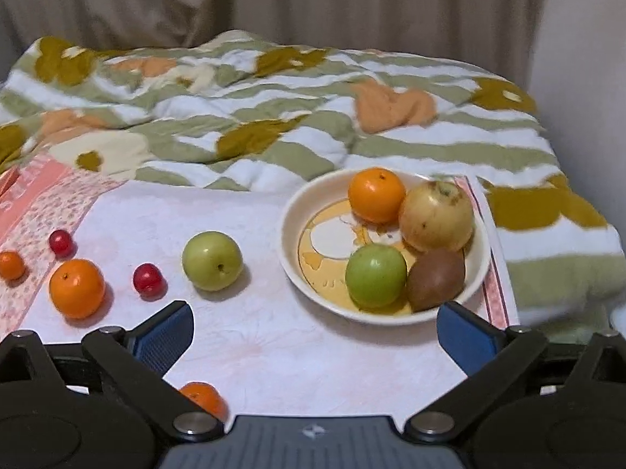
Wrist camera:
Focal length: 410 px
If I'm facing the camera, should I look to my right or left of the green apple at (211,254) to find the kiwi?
left
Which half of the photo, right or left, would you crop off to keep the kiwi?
left
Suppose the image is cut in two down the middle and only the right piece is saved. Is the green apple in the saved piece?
no
